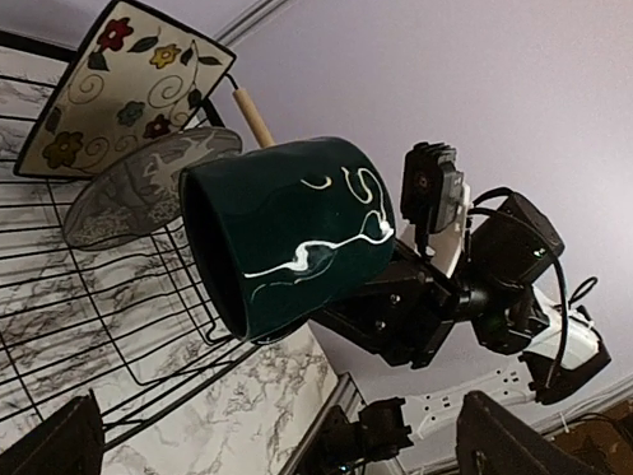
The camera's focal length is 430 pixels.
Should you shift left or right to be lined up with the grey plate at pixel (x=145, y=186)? left
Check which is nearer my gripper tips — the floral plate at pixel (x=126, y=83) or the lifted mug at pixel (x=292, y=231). the lifted mug
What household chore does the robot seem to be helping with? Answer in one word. Dishes
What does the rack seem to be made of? Dark metal wire
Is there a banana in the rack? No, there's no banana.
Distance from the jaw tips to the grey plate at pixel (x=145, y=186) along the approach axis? approximately 34.8 centimeters
